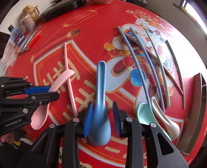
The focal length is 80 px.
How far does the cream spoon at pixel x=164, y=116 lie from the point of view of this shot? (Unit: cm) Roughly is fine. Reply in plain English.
That's 11 centimetres.
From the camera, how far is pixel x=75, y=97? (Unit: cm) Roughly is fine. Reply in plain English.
I'd estimate 13 centimetres.
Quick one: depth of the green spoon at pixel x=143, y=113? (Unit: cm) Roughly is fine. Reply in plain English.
Close to 12 centimetres.
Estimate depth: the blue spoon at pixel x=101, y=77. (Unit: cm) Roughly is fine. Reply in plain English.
Roughly 13 centimetres from the viewpoint.
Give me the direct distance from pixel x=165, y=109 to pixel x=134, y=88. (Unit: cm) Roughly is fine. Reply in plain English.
~9 centimetres
